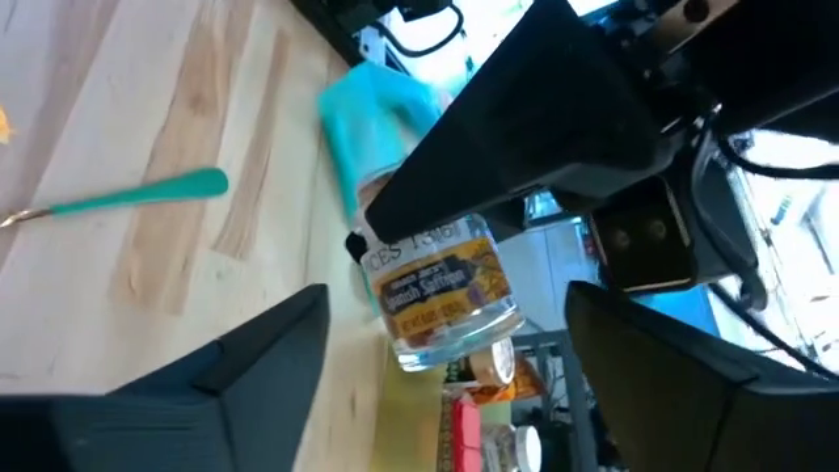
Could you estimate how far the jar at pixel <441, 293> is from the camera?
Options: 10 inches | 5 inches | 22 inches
5 inches
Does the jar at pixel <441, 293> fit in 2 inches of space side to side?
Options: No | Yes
Yes
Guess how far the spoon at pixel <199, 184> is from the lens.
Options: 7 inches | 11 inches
11 inches
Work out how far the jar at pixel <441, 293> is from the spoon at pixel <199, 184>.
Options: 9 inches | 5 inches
9 inches
